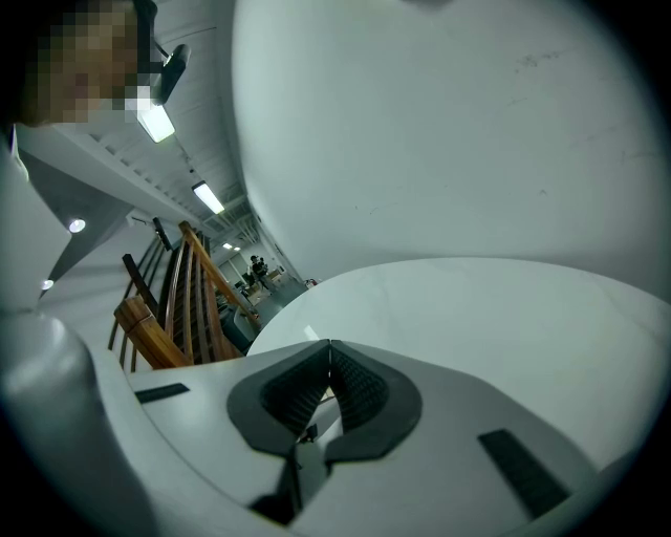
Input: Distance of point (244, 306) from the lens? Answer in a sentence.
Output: The camera sees point (244, 306) at a depth of 264.6 centimeters.
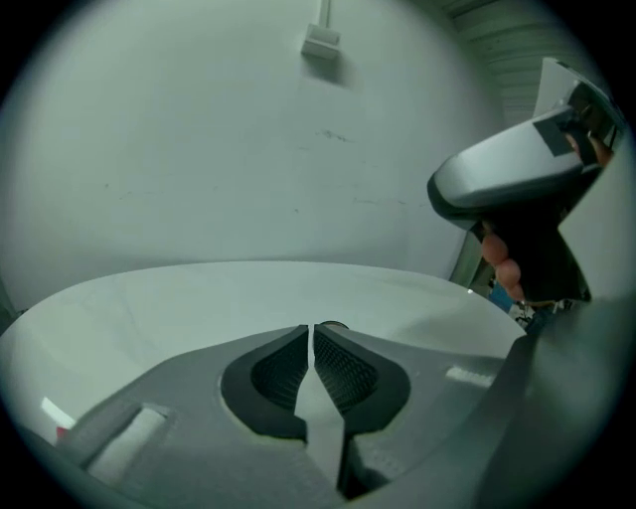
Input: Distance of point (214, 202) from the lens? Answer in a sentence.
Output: The camera sees point (214, 202) at a depth of 28.3 centimeters.
